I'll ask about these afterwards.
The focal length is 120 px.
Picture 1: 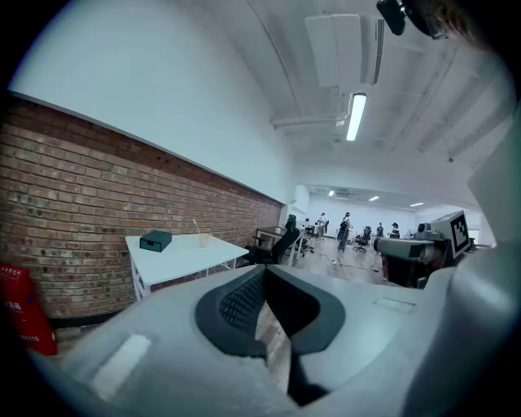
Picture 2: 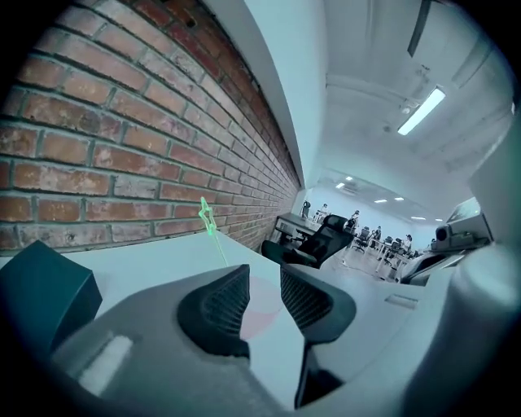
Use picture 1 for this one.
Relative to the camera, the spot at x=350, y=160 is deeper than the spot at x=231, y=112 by 5ft.
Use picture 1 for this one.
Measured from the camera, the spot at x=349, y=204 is 17ft away.
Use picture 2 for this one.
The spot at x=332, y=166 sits 8ft from the camera.
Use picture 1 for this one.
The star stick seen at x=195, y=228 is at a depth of 4ft.
